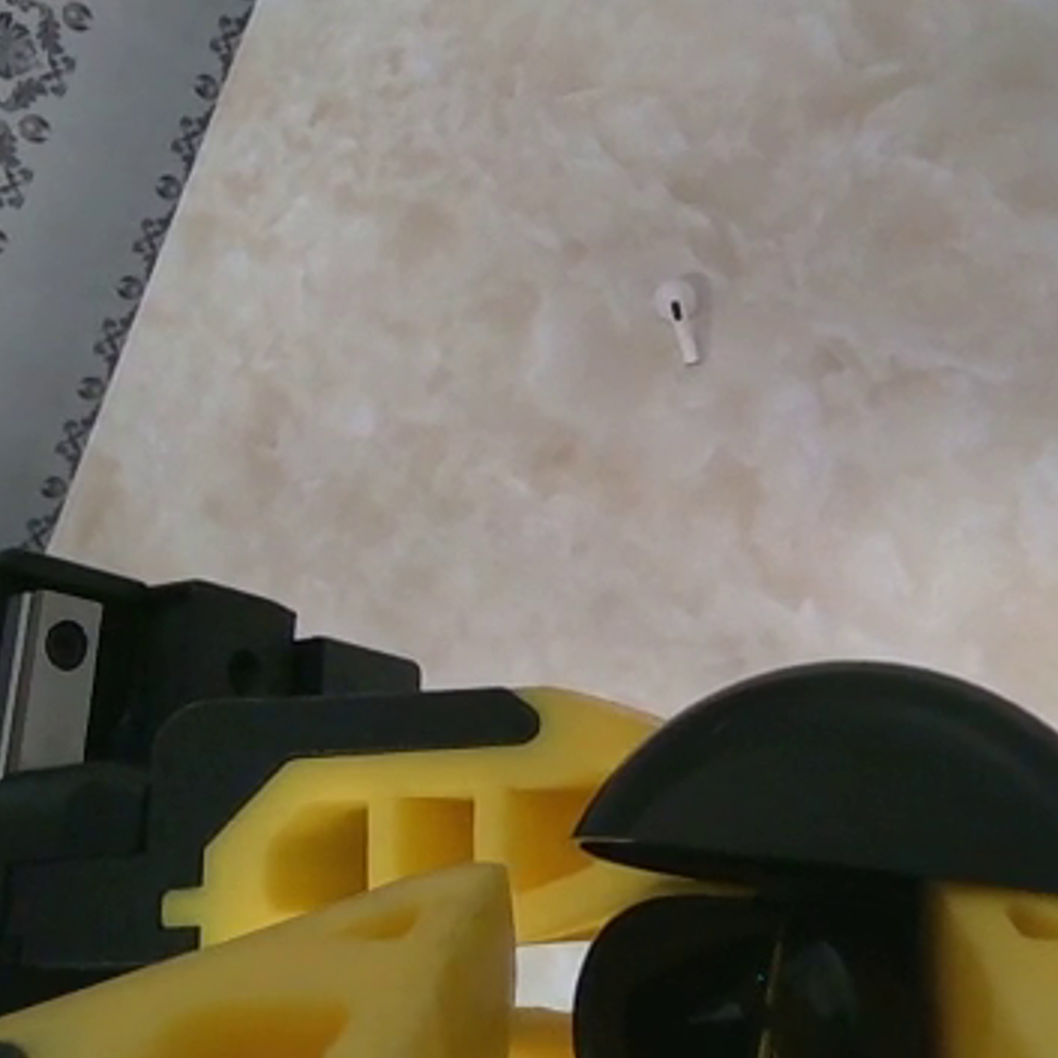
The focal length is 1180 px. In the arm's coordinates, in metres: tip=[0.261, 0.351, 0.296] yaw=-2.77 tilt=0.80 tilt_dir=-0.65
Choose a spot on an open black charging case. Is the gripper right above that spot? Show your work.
Open black charging case: at (873, 777)
Spot straight below the gripper: (716, 919)
Gap right in the picture ~ 0.014 m
Gap up in the picture ~ 0.012 m
Picture right, in the arm's axes = (cos(yaw), sin(yaw)) = (cos(-2.77), sin(-2.77)) = (-0.932, -0.363)
Picture up, in the arm's axes = (-sin(yaw), cos(yaw)) = (0.363, -0.932)
Move = gap right * picture right + gap up * picture up = 0.014 * (-0.932, -0.363) + 0.012 * (0.363, -0.932) = (-0.009, -0.016) m
New position = tip + move = (0.261, 0.351) + (-0.009, -0.016) = (0.252, 0.335) m
Distance to move = sqrt((-0.009)**2 + (-0.016)**2) = 0.018 m
Lined up (within 0.02 m)? 0.018 < 0.02, so yes
